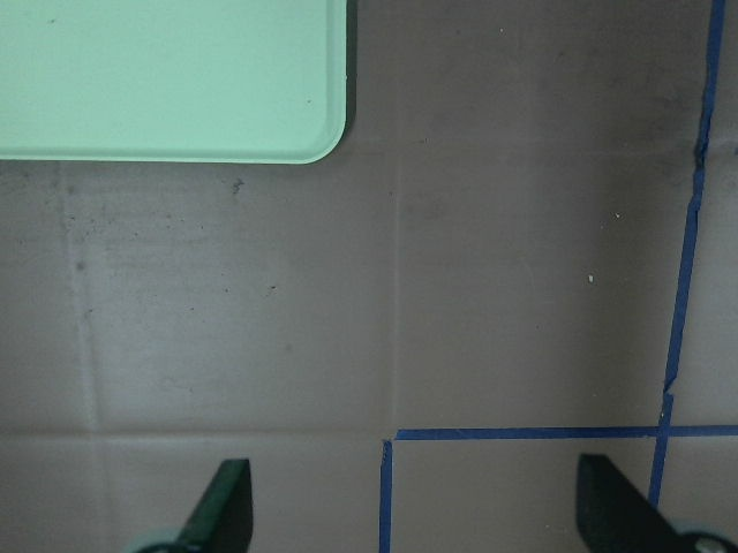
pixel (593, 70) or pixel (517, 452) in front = Pixel (593, 70).
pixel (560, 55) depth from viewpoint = 38.8 centimeters.
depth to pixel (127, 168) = 39.7 centimeters.
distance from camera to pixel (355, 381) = 44.0 centimeters.
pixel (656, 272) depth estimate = 42.7 centimeters.
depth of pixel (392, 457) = 45.7 centimeters.
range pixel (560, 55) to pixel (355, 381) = 29.6 centimeters.
